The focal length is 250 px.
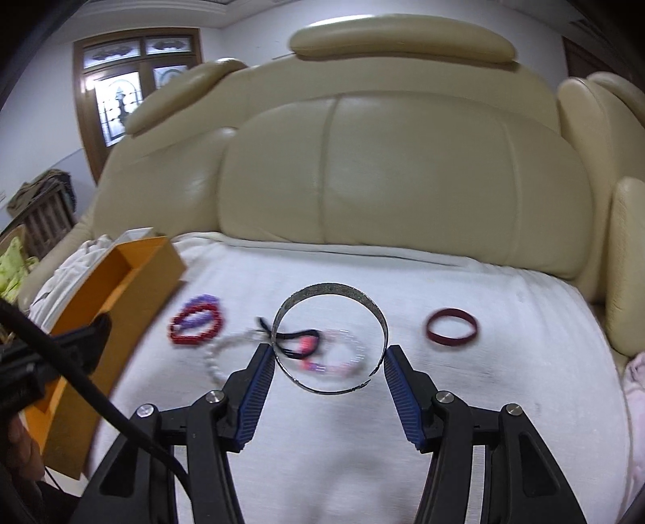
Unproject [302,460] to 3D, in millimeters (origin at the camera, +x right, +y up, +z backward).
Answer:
(-17, -126, -144)

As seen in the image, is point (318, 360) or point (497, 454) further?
point (318, 360)

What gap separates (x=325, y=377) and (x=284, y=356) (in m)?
0.043

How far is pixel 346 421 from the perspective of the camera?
16.6cm

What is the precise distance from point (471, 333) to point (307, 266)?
0.704ft

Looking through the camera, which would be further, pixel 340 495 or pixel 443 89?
pixel 443 89

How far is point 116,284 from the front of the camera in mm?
354

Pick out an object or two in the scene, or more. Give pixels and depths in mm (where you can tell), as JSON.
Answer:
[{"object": "silver cuff bangle", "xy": [331, 291]}, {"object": "white bead bracelet", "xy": [218, 357]}, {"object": "cream leather sofa", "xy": [383, 181], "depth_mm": 298}, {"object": "white cloth", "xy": [484, 403]}, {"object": "dark red bangle", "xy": [452, 327]}]

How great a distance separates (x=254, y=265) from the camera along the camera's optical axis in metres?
0.342

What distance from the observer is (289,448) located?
151 mm

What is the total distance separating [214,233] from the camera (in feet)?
1.429

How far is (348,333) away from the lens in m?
0.229

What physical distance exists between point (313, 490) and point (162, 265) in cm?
31.5

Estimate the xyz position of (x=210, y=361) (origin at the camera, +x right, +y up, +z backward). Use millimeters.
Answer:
(-113, -76, -216)

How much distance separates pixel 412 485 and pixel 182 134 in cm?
83.6

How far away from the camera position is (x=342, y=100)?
0.322m

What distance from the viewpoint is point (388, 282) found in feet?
0.926

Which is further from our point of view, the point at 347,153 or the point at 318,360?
the point at 347,153
